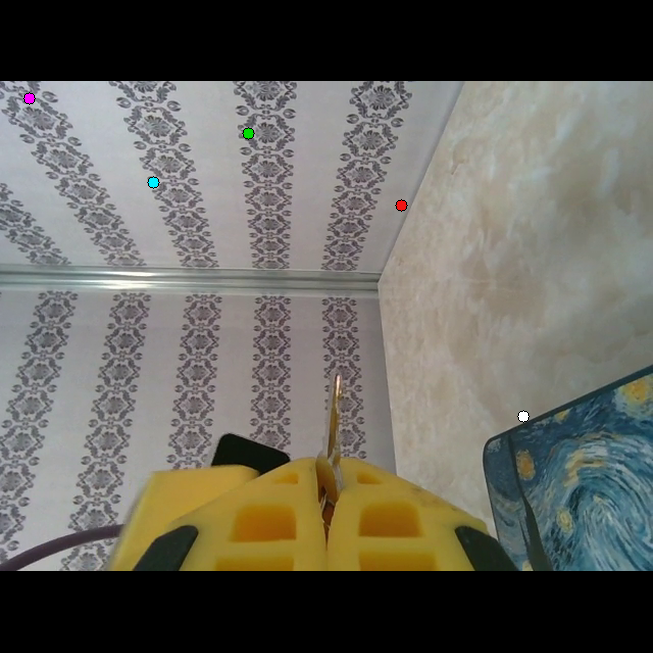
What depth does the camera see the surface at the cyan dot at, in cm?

The camera is 57 centimetres from the surface at the cyan dot.

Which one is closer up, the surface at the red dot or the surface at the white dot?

Should be the surface at the white dot.

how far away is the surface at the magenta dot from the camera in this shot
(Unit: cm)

Roughly 45 centimetres from the viewpoint.

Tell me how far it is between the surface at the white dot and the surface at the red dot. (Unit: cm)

Straight line: 42 centimetres.

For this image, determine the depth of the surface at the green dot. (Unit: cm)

I'd say 50 centimetres.

